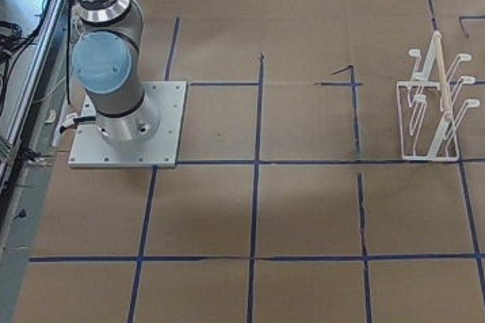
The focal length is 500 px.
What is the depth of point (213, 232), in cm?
109.4
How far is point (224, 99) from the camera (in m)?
1.27
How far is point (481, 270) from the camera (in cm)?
104.4
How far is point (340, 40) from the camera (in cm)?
138.2
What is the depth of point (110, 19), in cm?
106.6
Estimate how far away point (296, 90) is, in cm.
129.2
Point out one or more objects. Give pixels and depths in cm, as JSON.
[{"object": "white wire cup rack", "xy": [432, 109], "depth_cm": 123.4}]
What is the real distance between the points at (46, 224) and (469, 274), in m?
0.92
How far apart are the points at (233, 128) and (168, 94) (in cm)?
19.4
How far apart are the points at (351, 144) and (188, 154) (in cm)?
39.0
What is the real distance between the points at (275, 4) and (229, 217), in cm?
68.8
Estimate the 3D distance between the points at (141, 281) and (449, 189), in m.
0.70
